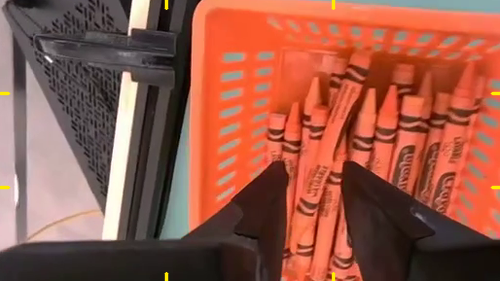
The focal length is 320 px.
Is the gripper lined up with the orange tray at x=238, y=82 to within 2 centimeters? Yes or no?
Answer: no
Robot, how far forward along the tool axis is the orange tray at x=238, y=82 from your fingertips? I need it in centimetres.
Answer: 2.7 centimeters
